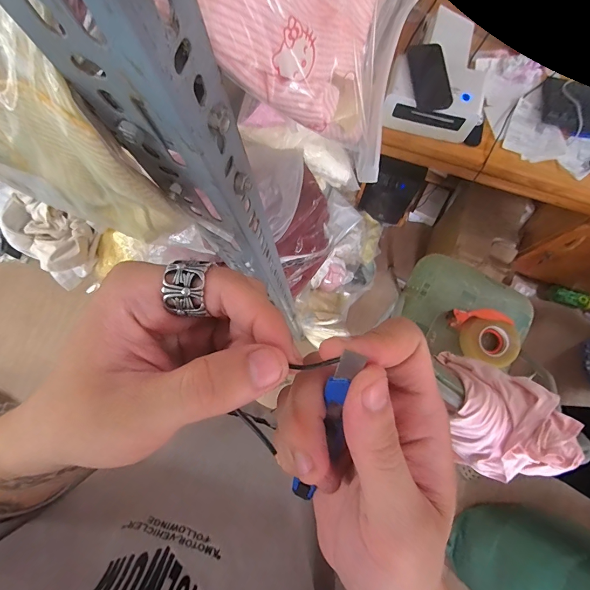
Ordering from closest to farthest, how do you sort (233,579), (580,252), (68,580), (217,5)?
(217,5) < (68,580) < (233,579) < (580,252)

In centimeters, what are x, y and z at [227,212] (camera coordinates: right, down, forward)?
(-5.0, -6.1, 25.1)

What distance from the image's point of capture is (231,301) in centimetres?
13.1

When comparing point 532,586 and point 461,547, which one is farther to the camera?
point 461,547

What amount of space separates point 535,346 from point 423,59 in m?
1.24

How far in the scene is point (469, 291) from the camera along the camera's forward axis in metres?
1.03

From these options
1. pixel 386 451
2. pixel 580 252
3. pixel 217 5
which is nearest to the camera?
pixel 386 451

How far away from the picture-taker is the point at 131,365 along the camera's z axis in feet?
0.43

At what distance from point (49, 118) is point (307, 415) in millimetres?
184

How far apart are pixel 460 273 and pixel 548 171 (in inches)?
13.38

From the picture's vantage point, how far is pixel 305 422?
0.440ft

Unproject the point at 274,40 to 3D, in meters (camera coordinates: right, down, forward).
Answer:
(-0.010, -0.121, 0.162)

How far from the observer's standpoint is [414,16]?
91.8 centimetres

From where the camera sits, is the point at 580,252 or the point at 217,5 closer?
the point at 217,5

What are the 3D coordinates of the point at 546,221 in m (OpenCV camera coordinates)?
(0.939, -0.275, 1.270)

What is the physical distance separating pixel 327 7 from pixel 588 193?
1.01m

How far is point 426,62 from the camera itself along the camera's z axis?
0.79 metres

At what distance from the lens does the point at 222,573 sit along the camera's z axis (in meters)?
0.24

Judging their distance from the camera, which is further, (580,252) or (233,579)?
(580,252)

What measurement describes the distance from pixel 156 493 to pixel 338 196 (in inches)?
47.70

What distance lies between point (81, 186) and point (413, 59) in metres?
0.87

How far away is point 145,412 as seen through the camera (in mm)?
117

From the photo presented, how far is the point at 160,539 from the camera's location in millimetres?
252
